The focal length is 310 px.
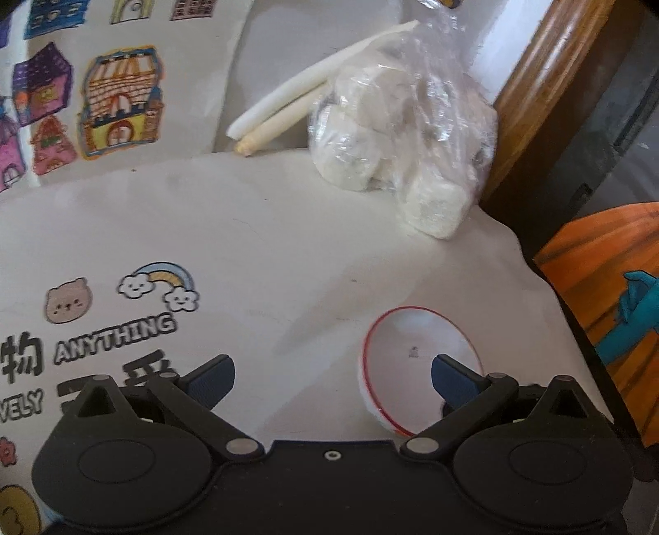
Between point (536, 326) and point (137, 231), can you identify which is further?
point (536, 326)

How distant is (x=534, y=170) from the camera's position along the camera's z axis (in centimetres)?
42.2

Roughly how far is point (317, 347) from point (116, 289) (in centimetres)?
14.0

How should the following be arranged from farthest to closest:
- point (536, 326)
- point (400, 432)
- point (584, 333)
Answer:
point (584, 333), point (536, 326), point (400, 432)

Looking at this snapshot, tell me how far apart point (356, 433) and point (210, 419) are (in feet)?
0.40

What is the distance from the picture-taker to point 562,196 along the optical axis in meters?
0.47

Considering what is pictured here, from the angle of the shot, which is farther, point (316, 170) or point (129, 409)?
point (316, 170)

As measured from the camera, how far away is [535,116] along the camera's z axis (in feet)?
0.98

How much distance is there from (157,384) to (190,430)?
0.094 feet

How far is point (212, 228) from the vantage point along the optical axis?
8.80 inches

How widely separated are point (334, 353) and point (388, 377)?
0.04 m

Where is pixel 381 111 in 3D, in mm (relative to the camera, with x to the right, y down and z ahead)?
(43, -150, 237)

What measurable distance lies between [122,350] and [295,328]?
0.369 feet

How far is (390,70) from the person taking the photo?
20.8cm

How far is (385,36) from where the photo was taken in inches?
8.94

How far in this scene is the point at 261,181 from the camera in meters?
0.27

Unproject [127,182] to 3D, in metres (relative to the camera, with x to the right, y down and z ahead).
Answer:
(-0.178, -0.088, 0.215)

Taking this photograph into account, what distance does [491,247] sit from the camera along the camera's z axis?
341mm

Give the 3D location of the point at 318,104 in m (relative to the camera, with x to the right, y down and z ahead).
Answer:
(-0.014, -0.176, 0.267)

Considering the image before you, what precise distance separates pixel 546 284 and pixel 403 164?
0.841 ft

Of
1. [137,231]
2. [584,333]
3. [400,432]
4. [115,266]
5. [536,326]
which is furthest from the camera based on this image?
[584,333]

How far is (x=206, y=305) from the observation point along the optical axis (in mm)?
186

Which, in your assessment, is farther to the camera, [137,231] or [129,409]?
[137,231]
